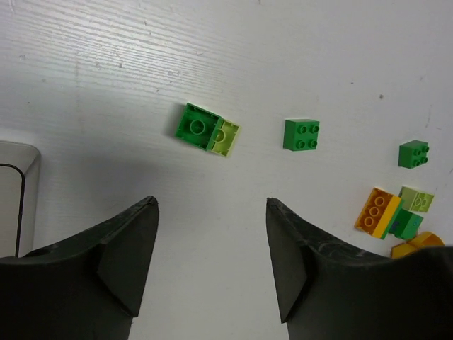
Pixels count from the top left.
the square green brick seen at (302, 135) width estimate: 36 millimetres.
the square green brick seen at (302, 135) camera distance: 298 millimetres.
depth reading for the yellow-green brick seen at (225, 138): 254 millimetres.
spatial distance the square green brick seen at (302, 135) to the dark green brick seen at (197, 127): 121 millimetres.
